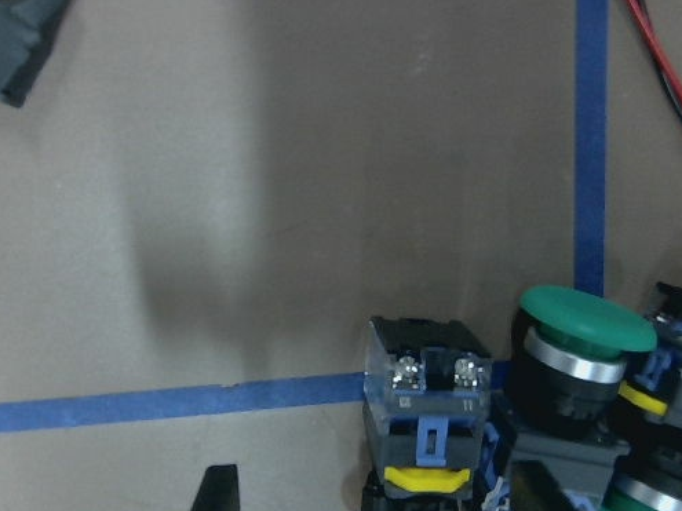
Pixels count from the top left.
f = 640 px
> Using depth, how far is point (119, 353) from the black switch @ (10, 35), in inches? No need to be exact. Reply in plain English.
Approximately 4 inches.
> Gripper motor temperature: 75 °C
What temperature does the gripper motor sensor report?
The gripper motor sensor reports 75 °C.
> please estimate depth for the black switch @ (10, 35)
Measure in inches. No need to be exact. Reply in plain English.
6 inches from the camera.
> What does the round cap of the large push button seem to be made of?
It seems to be made of plastic.
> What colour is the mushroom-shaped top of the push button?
It is green.
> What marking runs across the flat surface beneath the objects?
Straight lines of blue tape run across it.
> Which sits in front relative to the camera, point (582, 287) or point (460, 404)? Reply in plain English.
Pretty sure it's point (460, 404).
